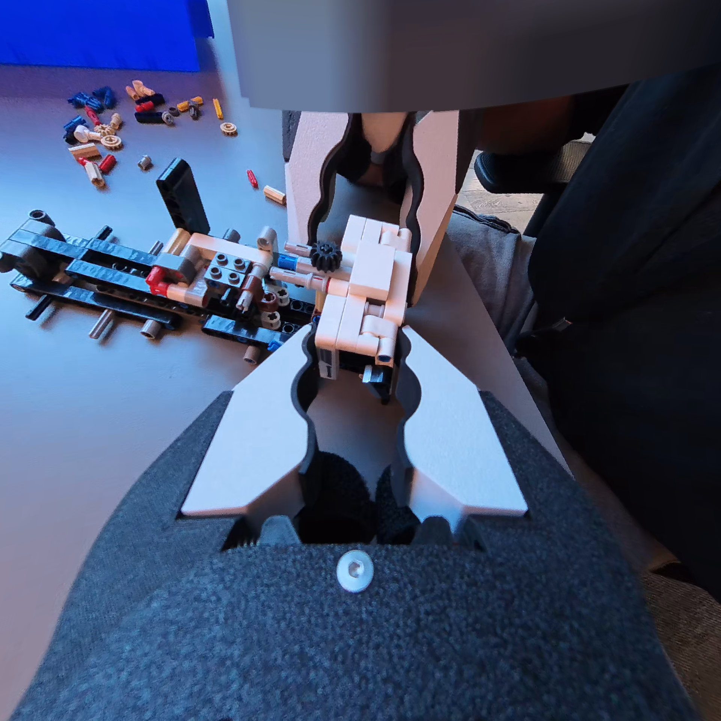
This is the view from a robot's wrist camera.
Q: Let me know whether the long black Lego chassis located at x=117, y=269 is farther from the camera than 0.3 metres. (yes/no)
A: no
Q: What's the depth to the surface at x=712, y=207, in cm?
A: 17.0 centimetres
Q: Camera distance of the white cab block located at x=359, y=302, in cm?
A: 12.3 centimetres
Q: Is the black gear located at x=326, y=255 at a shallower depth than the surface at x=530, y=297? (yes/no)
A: yes
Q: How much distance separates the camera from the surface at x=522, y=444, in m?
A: 0.077 metres
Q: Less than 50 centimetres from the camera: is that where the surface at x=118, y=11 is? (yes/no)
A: yes
